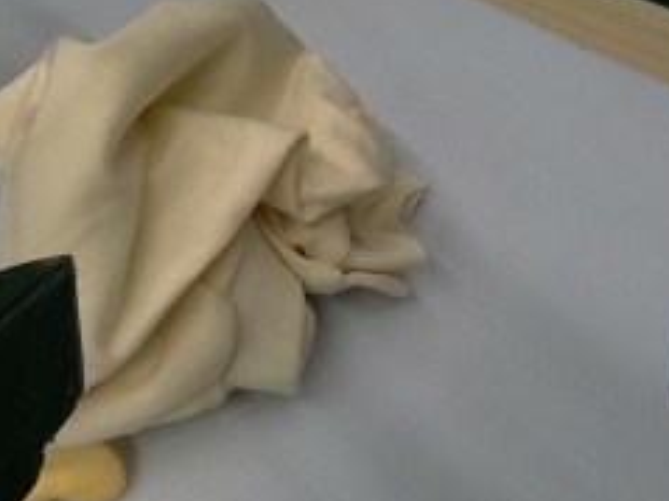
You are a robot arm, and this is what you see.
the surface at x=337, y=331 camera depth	252mm
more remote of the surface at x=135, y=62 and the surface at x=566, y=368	the surface at x=566, y=368
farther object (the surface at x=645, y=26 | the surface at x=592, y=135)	the surface at x=645, y=26
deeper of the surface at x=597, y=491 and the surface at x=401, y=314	the surface at x=401, y=314
